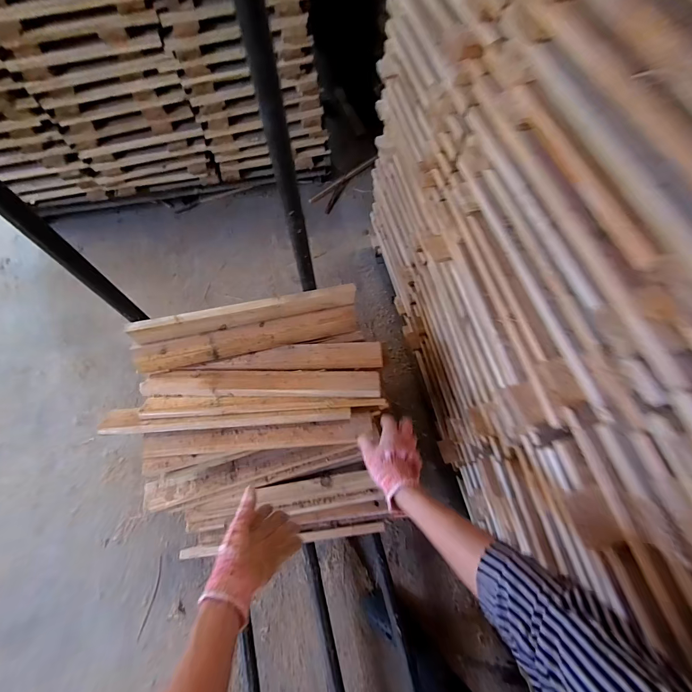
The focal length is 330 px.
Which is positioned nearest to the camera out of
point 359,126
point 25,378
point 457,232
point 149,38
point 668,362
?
point 668,362

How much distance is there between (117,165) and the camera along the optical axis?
4.858 ft

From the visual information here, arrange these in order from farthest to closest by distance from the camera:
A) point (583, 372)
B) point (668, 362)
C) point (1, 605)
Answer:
point (1, 605), point (583, 372), point (668, 362)

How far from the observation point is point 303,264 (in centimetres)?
66.5

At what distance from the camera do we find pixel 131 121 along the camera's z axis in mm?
1362

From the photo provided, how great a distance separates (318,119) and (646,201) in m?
1.524

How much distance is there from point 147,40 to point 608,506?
1766 millimetres

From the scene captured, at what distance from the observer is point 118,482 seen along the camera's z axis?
3.843 feet

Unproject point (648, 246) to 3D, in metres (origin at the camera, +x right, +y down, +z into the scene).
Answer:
(0.277, -0.091, 0.306)

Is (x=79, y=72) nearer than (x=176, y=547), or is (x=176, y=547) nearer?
(x=176, y=547)

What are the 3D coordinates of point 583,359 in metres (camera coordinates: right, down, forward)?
(0.297, 0.016, 0.420)

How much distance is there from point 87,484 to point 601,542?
146.1 cm

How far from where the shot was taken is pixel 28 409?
1.251 m

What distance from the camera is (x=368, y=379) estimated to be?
72.6 cm

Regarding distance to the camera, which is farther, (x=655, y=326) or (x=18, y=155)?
(x=18, y=155)

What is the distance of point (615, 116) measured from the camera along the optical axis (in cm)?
32.0

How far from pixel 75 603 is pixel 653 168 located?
1.615m

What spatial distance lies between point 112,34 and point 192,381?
4.126 feet

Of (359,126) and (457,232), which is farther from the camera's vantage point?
(359,126)

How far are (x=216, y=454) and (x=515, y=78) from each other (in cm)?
79.0

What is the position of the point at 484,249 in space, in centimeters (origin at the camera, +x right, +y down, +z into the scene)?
(24.1, -16.8, 58.1)

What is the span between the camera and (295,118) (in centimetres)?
147.4

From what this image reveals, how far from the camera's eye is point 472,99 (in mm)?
532
